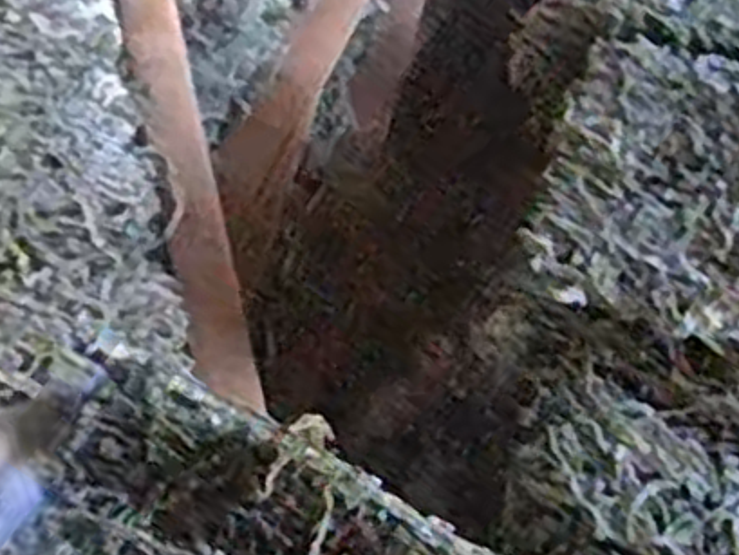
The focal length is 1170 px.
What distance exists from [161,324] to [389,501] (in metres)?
0.19

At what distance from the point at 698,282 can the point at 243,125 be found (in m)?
0.29

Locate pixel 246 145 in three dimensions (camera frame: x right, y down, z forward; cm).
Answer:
(-7.1, -7.6, 70.1)

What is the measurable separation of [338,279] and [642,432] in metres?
0.24

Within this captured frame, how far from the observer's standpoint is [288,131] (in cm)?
71.4

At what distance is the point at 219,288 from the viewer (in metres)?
0.61

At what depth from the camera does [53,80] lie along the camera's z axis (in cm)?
64.8

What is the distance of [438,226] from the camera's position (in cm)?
71.3

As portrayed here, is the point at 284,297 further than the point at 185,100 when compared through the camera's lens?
Yes

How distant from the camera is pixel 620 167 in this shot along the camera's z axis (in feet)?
1.77

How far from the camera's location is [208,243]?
615 mm

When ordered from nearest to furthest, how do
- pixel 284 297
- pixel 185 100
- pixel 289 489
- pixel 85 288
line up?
pixel 289 489
pixel 85 288
pixel 185 100
pixel 284 297

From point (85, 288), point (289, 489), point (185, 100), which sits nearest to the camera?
point (289, 489)

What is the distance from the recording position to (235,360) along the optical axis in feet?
1.93

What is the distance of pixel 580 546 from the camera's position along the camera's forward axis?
22.35 inches

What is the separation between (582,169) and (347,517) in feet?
0.67

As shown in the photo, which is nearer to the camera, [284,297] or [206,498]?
[206,498]

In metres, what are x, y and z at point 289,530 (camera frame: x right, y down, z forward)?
(-0.030, 0.096, 0.440)

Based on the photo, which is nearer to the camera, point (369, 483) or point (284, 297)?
point (369, 483)

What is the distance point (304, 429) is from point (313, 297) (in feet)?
0.97

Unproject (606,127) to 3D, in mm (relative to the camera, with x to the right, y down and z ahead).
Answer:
(109, -69, 541)

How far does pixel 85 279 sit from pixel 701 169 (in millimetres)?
300

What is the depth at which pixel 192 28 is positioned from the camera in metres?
0.72
